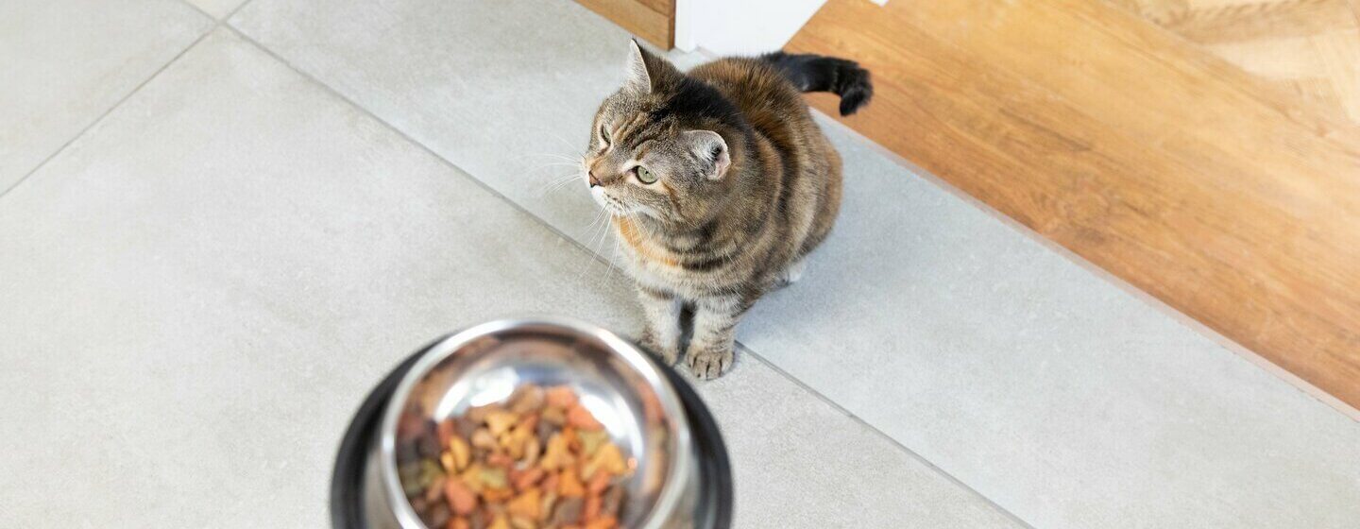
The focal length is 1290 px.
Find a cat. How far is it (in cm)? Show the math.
Location: (717, 185)
Edge pixels: (663, 359), (757, 58)
Span in the image = √((757 - 663)² + (359 - 58)²) = 315 px
True span ≈ 31.0 cm
Distance = focal length × true span / span in the image = 1290 × 31.0 / 315 = 127.0 cm
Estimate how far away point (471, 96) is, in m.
1.674
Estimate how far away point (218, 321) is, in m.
1.486
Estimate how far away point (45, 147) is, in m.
1.604
